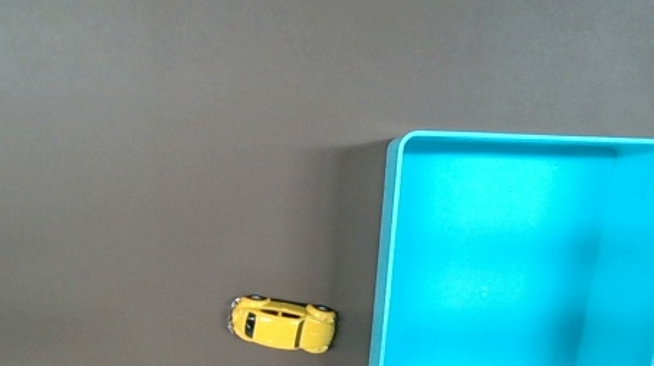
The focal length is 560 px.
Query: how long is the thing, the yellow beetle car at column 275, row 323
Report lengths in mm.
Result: Probably 105 millimeters.
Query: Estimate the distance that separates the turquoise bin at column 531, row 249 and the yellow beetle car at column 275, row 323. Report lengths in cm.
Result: approx 26.7 centimeters
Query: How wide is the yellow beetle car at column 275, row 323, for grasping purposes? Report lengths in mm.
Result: The yellow beetle car at column 275, row 323: about 49 millimeters.
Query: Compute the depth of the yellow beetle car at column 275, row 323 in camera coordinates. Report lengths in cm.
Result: The yellow beetle car at column 275, row 323 sits about 54.9 centimeters away.
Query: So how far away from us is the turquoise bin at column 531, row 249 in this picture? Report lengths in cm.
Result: The turquoise bin at column 531, row 249 sits about 55.6 centimeters away.
